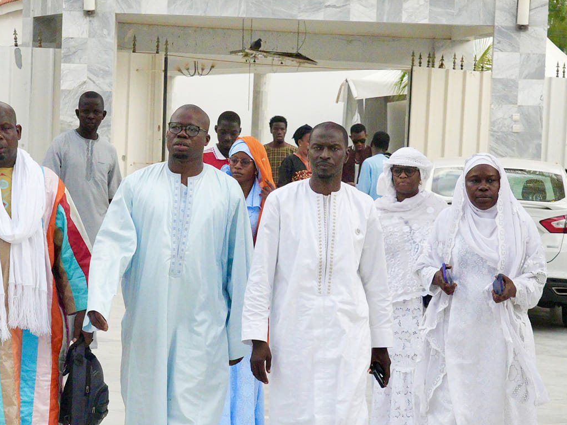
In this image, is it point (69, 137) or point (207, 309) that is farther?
point (69, 137)

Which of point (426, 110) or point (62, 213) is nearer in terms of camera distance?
point (62, 213)

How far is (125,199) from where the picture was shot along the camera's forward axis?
5.20m

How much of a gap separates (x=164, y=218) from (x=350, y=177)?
32.3 ft

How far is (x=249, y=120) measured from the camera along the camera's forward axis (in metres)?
19.3

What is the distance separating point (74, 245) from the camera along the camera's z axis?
17.7 ft

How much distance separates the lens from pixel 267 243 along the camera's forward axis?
4976mm

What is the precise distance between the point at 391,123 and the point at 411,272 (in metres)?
12.8

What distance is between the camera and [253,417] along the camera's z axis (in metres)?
6.79

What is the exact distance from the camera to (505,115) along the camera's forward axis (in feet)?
53.5

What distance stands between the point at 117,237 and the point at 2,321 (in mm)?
597

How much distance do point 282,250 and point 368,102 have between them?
14.9 metres

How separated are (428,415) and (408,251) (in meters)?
1.43

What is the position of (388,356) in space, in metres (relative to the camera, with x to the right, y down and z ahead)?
(0.43, 0.60, 5.16)

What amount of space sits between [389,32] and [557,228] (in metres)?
7.33

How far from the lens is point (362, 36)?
19034mm

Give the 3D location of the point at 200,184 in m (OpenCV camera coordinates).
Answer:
(-0.34, -0.12, 5.24)

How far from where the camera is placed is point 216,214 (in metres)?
5.20

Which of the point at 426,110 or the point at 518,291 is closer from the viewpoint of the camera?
the point at 518,291

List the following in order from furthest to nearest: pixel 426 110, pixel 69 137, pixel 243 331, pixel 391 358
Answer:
pixel 426 110, pixel 69 137, pixel 391 358, pixel 243 331

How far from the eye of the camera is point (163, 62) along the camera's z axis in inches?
698

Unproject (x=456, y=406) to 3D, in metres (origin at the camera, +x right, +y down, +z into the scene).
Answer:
(0.75, 0.84, 5.42)

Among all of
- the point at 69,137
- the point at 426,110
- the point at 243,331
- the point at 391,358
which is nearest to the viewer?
the point at 243,331
